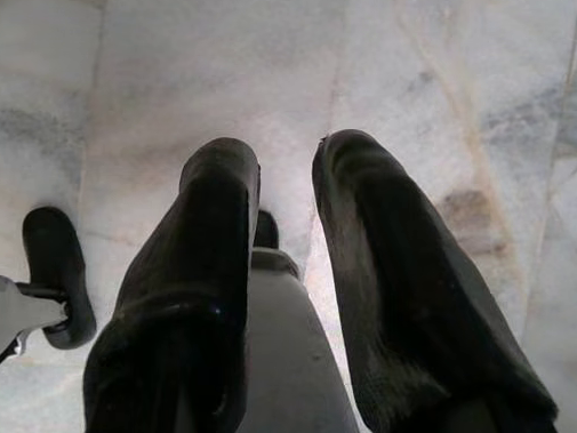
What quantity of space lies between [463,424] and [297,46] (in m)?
0.611

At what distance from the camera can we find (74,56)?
61.5 centimetres

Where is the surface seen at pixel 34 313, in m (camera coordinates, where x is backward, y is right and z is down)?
(-0.484, -0.272, 0.104)

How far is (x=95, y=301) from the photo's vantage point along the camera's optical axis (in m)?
0.644

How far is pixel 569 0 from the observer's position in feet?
2.162

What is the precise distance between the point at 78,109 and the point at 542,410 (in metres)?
0.655

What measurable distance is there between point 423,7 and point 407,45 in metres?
0.058

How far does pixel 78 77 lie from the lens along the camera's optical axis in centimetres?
61.6

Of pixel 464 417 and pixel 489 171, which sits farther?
pixel 489 171

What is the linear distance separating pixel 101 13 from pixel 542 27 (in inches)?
24.59

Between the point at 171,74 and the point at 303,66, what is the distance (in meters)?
0.182

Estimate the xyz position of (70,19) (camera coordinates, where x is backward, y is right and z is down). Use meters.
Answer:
(-0.612, -0.303, -0.272)

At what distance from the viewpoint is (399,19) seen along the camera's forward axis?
63.8 cm

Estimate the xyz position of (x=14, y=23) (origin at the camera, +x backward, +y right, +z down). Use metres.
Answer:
(-0.609, -0.381, -0.268)

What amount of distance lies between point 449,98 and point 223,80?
321 mm

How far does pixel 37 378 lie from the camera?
2.137ft

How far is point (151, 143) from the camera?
62.6cm

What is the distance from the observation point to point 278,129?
0.637 meters

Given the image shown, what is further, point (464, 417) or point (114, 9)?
point (114, 9)

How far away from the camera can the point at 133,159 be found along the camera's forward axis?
627mm

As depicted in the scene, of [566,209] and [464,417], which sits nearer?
[464,417]
